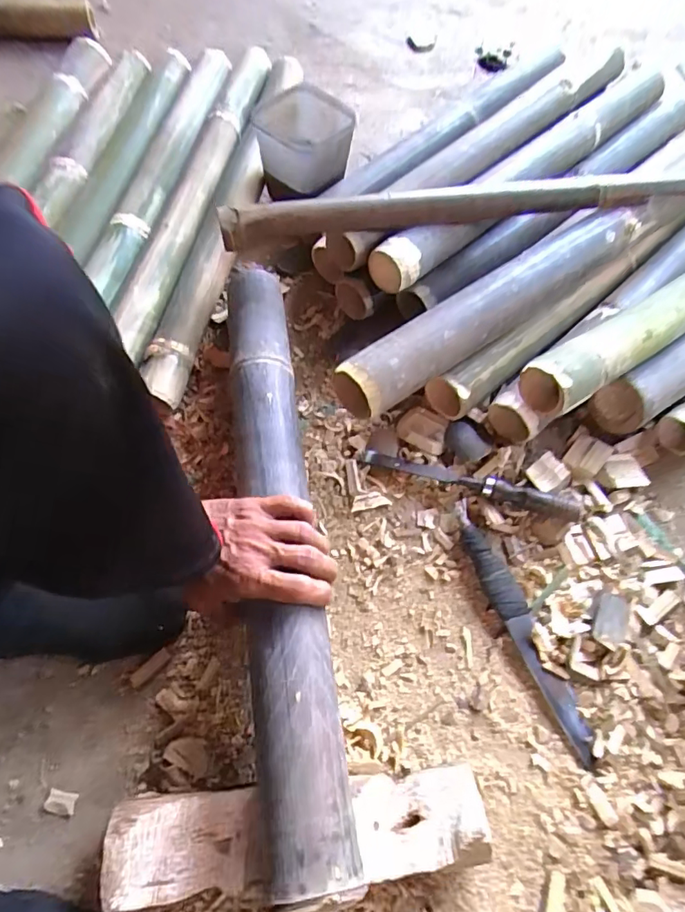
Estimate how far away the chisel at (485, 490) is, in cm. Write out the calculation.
Opposite edges: (359, 454), (584, 514)
Actual span ≈ 26.5 cm
Apparent span = sqrt((584 - 359)^2 + (514 - 454)^2) = 233 px
Focal length ≈ 510 px
Depth = focal length * actual span / apparent span = 510 * 26.5 / 233 = 58.0 cm
